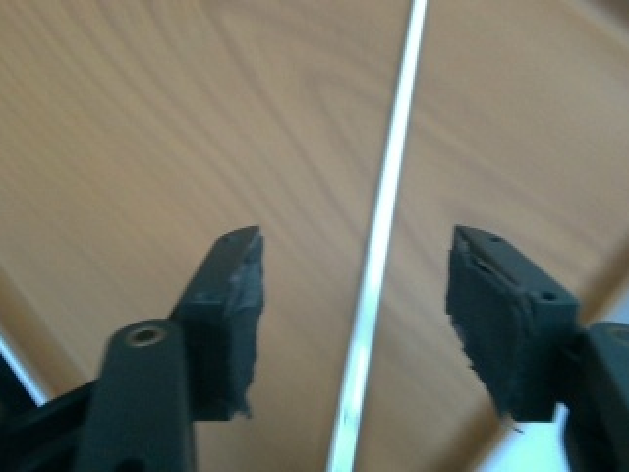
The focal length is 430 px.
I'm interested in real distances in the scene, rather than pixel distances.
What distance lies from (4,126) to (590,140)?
23.3 cm

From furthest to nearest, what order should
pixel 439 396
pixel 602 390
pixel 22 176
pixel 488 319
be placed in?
pixel 22 176
pixel 439 396
pixel 488 319
pixel 602 390

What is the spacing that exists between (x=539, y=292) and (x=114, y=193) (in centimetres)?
14.7

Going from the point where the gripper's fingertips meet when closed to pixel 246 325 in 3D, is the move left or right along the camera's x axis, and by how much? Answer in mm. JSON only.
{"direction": "left", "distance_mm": 23}

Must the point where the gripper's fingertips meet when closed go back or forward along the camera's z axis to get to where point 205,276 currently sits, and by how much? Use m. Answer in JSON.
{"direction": "back", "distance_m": 0.033}

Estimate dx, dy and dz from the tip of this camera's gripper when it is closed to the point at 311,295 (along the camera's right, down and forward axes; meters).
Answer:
(-0.011, 0.015, 0.038)

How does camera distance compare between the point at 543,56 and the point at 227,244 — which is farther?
the point at 543,56

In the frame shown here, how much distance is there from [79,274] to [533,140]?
0.179 metres

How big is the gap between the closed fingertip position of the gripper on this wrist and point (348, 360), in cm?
4.9

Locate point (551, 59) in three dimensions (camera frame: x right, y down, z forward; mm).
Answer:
(100, -74, 178)

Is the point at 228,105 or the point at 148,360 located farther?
the point at 228,105

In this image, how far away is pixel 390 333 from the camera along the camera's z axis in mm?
147

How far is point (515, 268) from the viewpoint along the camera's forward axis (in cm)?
8.0

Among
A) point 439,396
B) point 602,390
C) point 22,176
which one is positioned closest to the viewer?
point 602,390

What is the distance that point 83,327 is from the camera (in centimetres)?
14.9

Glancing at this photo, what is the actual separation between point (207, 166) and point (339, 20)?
86 mm

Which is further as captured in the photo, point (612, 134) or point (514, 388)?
point (612, 134)

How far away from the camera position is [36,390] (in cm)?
14.0

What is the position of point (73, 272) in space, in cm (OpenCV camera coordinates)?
(-8.6, 1.3, 15.4)

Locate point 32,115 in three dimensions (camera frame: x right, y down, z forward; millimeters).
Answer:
(-113, -48, 171)

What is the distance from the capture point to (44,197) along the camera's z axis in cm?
16.1

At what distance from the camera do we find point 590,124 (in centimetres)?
16.9

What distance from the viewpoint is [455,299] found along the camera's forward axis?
0.325ft

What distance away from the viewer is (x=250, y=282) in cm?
8.7

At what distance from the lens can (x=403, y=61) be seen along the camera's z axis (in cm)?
17.7

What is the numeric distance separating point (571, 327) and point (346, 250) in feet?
0.298

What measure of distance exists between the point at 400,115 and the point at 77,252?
133 mm
